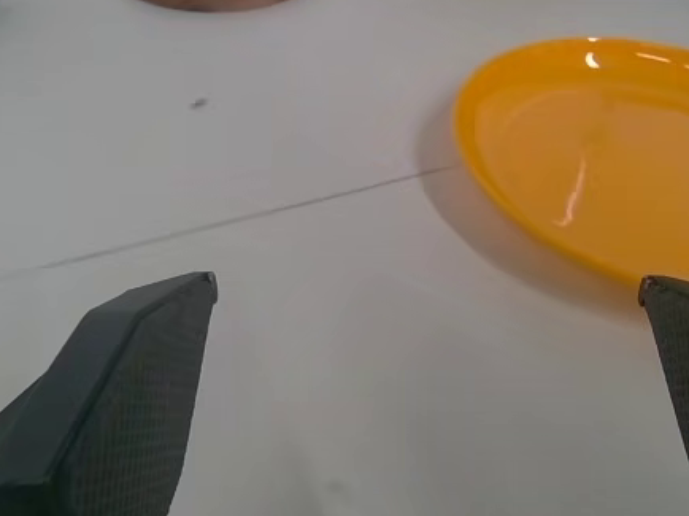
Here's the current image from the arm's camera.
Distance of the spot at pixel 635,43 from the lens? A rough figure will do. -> approx. 33 cm
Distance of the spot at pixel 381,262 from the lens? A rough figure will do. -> approx. 24 cm
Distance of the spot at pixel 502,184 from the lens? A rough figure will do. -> approx. 27 cm
